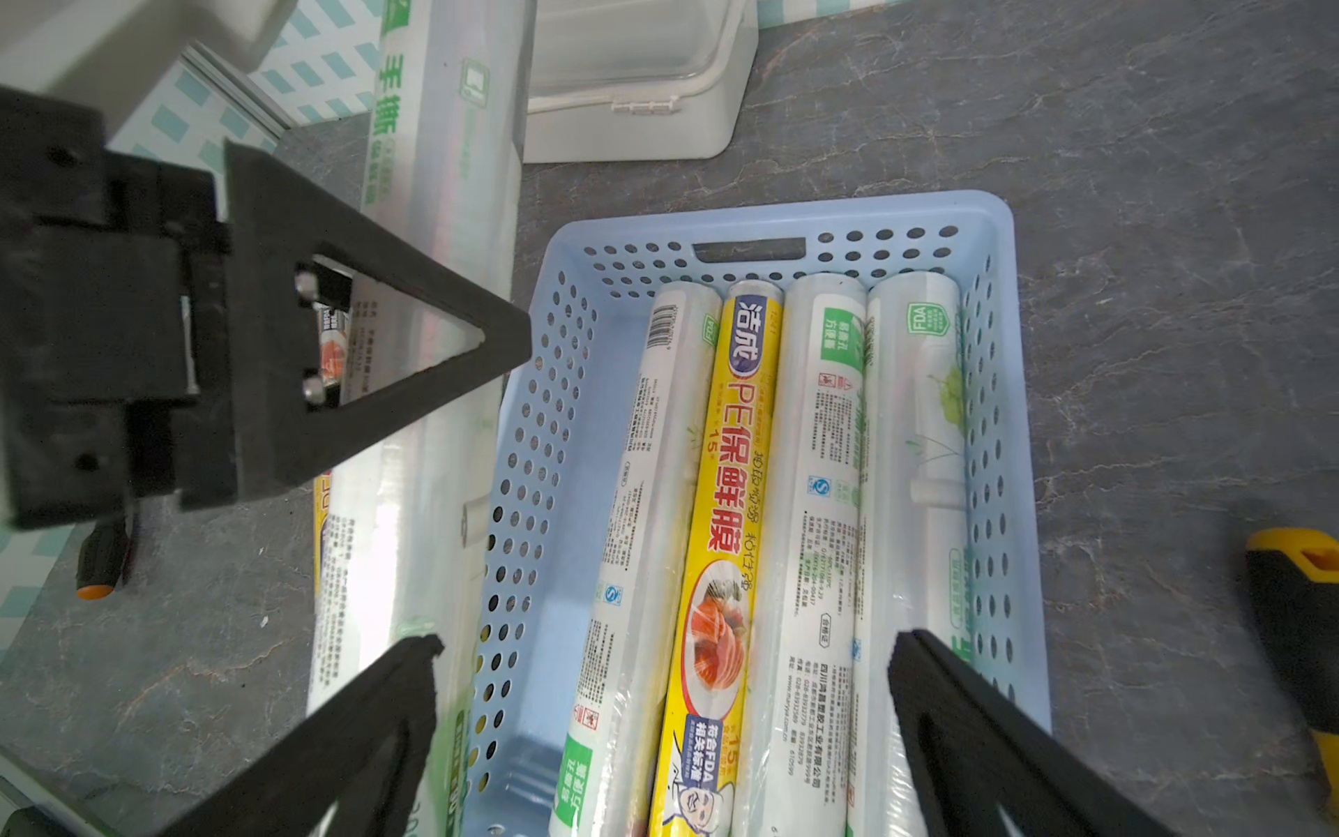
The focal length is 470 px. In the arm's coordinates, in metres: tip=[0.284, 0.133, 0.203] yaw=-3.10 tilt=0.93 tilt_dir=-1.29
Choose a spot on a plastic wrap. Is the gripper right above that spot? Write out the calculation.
Plastic wrap: at (797, 707)
Where the gripper would land: (757, 656)
Error right in the image ≈ 0.017 m
Error up in the image ≈ -0.018 m
Image right, in the arm's axes = (cos(yaw), sin(yaw)) = (cos(-3.10), sin(-3.10)) = (-0.999, -0.042)
Image up, in the arm's axes = (-sin(yaw), cos(yaw)) = (0.042, -0.999)
Move = error right × image right + error up × image up = 0.017 × (-0.999, -0.042) + (-0.018) × (0.042, -0.999) = (-0.018, 0.017) m
Goal = tip + move = (0.284, 0.133) + (-0.018, 0.017) = (0.266, 0.150) m
Length of the move = √((-0.018)² + 0.017²) = 0.025 m
Lined up (within 0.02 m)? 0.025 ≥ 0.02, so no
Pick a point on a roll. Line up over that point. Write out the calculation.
Roll: at (913, 486)
Where the gripper would land: (757, 656)
Error right in the image ≈ 0.082 m
Error up in the image ≈ 0.071 m
Image right, in the arm's axes = (cos(yaw), sin(yaw)) = (cos(-3.10), sin(-3.10)) = (-0.999, -0.042)
Image up, in the arm's axes = (-sin(yaw), cos(yaw)) = (0.042, -0.999)
Move = error right × image right + error up × image up = 0.082 × (-0.999, -0.042) + 0.071 × (0.042, -0.999) = (-0.079, -0.074) m
Goal = tip + move = (0.284, 0.133) + (-0.079, -0.074) = (0.205, 0.059) m
Length of the move = √((-0.079)² + (-0.074)²) = 0.108 m
Lined up to begin with (within 0.02 m)? 0.108 ≥ 0.02, so no
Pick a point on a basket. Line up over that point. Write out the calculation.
Basket: at (611, 259)
Where the gripper would land: (757, 656)
Error right in the image ≈ -0.077 m
Error up in the image ≈ 0.225 m
Image right, in the arm's axes = (cos(yaw), sin(yaw)) = (cos(-3.10), sin(-3.10)) = (-0.999, -0.042)
Image up, in the arm's axes = (-sin(yaw), cos(yaw)) = (0.042, -0.999)
Move = error right × image right + error up × image up = -0.077 × (-0.999, -0.042) + 0.225 × (0.042, -0.999) = (0.086, -0.222) m
Goal = tip + move = (0.284, 0.133) + (0.086, -0.222) = (0.370, -0.089) m
Length of the move = √(0.086² + (-0.222)²) = 0.238 m
Lined up to begin with (within 0.02 m)? 0.238 ≥ 0.02, so no
